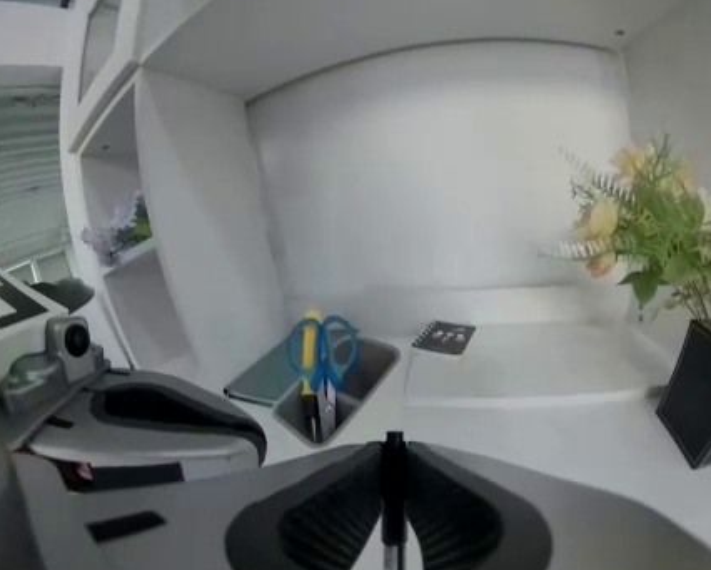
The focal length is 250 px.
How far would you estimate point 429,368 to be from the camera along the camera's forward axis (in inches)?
12.48

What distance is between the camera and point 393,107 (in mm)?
391

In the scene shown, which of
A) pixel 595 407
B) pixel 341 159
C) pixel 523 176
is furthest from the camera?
pixel 341 159

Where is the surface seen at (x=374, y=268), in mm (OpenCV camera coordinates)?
(36, -32, 481)

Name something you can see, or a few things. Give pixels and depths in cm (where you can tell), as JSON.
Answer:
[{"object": "holder", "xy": [358, 375]}, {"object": "small black booklet", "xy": [444, 335], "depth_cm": 38.3}, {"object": "black pen", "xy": [393, 552]}]

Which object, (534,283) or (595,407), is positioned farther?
(534,283)

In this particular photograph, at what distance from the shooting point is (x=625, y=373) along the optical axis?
0.199 m

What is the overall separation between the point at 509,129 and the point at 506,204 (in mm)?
125

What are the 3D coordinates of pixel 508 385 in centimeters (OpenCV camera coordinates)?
(18.3, 11.8, 25.2)

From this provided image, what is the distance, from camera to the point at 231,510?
45 mm

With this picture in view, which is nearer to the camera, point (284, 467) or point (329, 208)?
point (284, 467)

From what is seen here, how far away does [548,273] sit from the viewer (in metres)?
0.368

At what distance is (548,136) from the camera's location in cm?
31.4

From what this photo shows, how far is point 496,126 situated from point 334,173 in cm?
28.9

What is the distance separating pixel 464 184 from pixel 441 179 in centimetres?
4.0

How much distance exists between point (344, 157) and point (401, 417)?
42.9 cm

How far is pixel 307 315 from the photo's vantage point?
27.9 centimetres

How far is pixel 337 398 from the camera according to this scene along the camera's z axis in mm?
231
